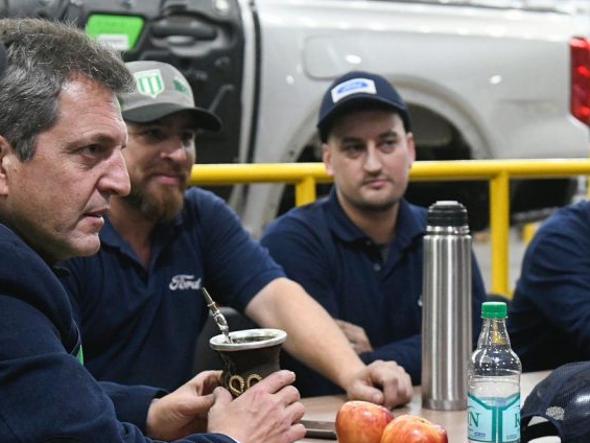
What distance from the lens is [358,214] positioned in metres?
3.36

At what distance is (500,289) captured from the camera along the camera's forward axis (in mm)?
4668

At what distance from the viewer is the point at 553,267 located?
335 cm

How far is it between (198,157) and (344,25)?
1.01 metres

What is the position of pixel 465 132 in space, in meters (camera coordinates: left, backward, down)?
(-0.83, -5.95, -0.44)

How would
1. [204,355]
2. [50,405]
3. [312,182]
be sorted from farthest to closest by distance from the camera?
[312,182], [204,355], [50,405]

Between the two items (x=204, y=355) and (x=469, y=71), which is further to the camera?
(x=469, y=71)

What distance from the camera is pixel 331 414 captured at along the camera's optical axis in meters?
2.41

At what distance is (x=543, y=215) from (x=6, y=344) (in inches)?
187

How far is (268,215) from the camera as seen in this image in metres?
5.21

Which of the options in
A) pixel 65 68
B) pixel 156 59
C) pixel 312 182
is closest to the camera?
pixel 65 68

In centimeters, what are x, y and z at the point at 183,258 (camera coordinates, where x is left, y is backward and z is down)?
(29, -304, 9)

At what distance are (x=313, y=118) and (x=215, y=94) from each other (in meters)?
0.58

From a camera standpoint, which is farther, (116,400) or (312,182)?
(312,182)

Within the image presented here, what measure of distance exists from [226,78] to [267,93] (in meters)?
0.30

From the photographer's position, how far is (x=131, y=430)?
1656 mm

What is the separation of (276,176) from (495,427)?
6.73ft

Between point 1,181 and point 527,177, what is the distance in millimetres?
2992

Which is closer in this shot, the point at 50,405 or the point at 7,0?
the point at 50,405

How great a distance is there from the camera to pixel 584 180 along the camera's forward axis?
524 inches

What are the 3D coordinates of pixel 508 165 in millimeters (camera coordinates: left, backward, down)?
(-778, -4447, -204)

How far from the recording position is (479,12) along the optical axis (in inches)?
240

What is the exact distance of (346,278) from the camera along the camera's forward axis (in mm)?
3336
